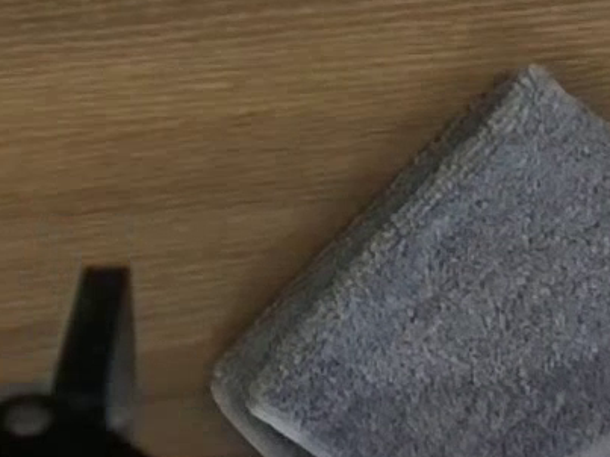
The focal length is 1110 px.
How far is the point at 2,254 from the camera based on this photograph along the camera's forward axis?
0.431 metres

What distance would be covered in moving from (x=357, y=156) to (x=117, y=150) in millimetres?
92

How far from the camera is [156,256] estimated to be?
43.7 cm

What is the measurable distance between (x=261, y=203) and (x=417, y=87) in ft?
0.246

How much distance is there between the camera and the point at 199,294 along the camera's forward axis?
44.5 cm

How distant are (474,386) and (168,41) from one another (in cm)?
18.3

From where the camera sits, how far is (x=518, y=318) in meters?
0.443

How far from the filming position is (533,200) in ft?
1.390

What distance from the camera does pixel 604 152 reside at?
417 millimetres

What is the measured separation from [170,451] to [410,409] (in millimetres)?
103

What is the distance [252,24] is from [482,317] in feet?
0.479

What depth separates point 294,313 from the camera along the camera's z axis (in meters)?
0.434

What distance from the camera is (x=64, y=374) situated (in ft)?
0.430

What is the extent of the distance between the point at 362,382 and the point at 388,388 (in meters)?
0.012

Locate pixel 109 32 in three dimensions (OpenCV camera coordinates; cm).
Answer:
(-7.2, -7.2, 40.1)

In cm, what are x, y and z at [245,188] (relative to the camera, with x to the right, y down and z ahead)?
(-2.3, -1.6, 43.0)

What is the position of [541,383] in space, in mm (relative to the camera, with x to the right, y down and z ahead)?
(94, 62, 454)

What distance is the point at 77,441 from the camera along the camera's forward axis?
0.371 feet
